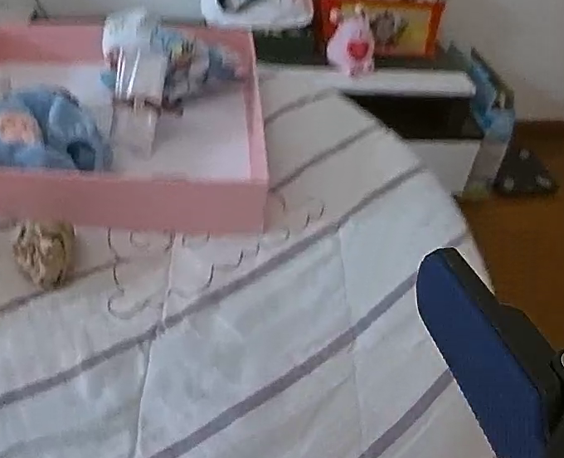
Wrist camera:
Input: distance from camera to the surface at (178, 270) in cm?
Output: 31.4
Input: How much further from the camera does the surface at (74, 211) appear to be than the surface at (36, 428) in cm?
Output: 9.4
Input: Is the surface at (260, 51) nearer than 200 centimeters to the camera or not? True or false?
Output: true
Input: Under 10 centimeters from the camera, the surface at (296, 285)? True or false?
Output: false
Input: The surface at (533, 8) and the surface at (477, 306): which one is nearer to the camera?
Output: surface at (477, 306)
